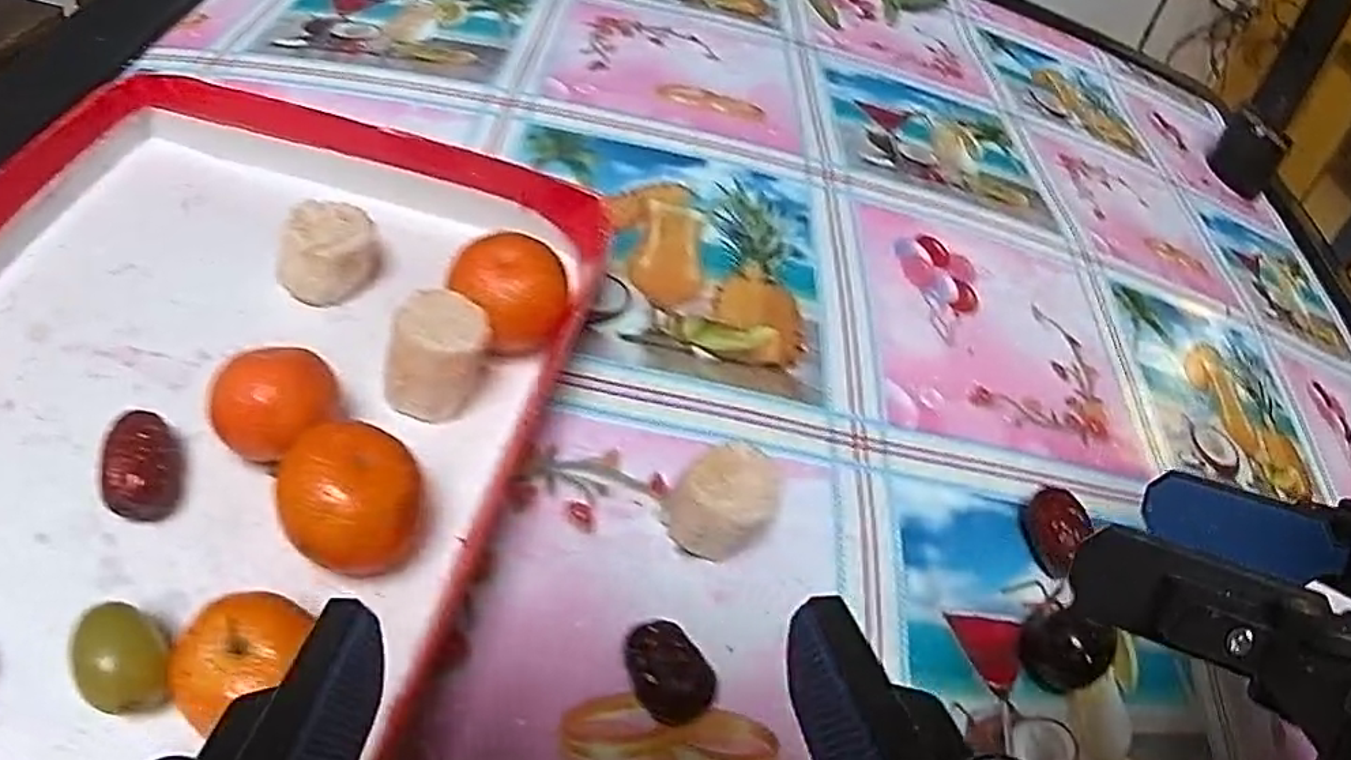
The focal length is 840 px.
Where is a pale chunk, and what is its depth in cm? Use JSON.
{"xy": [725, 503], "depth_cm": 21.1}
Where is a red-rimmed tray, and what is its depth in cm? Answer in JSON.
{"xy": [25, 345], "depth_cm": 22.5}
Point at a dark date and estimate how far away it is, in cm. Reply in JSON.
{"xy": [668, 673], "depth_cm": 18.7}
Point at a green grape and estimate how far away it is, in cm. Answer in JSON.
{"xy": [119, 657], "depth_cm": 15.5}
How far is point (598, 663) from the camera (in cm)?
20.1
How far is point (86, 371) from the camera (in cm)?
22.4
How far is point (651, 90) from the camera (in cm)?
38.3
